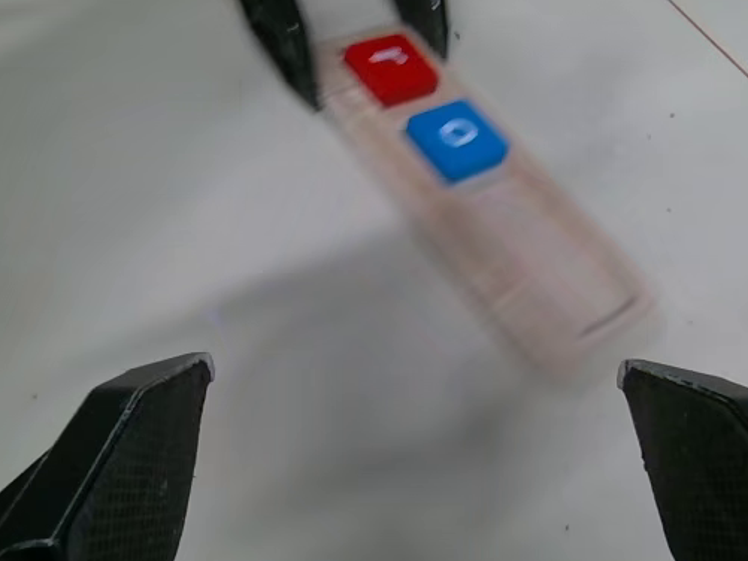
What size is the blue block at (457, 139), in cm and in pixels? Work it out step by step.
Physical span ≈ 3.6 cm
Edge pixels: (433, 111), (484, 171)
Span in pixels = √((484 − 433)² + (171 − 111)²) = 79 px
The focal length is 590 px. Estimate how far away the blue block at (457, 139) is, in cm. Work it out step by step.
Distance from the camera = focal length × physical span ÷ span in pixels = 590 × 3.6 ÷ 79 = 26.9 cm
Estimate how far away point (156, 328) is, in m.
0.207
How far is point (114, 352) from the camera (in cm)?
20.5
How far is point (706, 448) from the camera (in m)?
0.077
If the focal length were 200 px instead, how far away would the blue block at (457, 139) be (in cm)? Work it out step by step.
Distance from the camera = focal length × physical span ÷ span in pixels = 200 × 3.6 ÷ 79 = 9.1 cm
